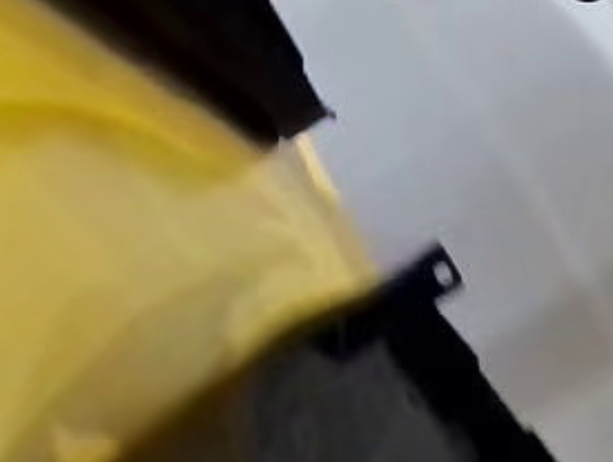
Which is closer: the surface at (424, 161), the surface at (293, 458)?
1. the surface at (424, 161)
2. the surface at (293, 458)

2

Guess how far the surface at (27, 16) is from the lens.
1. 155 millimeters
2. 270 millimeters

1

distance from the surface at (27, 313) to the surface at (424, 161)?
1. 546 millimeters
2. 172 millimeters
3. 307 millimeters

1

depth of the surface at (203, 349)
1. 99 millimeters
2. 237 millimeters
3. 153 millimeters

3

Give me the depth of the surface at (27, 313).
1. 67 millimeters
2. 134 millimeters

2

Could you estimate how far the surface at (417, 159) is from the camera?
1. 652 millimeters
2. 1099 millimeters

1

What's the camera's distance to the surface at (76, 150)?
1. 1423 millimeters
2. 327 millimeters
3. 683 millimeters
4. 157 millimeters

4

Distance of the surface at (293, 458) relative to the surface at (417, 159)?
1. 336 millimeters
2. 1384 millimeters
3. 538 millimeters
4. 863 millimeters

3

